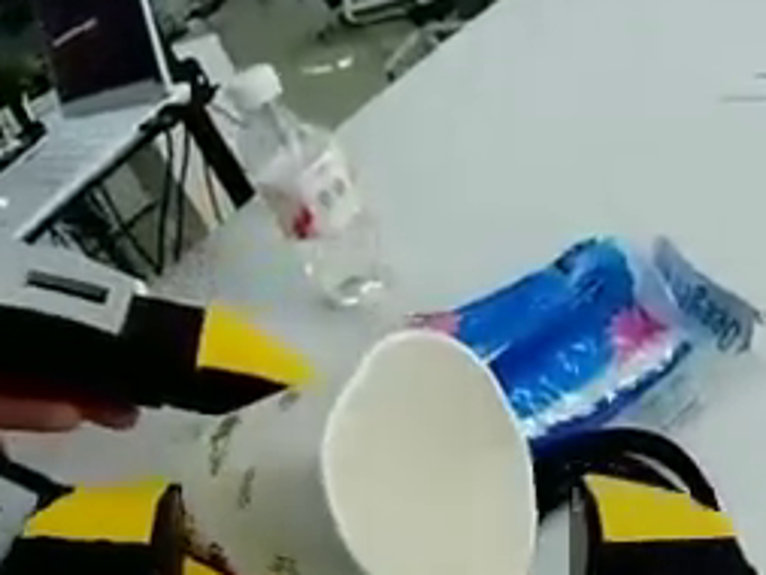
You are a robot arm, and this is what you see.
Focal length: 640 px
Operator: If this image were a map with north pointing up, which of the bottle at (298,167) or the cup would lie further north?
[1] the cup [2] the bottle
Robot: 2
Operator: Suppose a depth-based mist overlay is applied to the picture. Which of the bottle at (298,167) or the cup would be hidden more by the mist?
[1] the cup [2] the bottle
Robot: 2
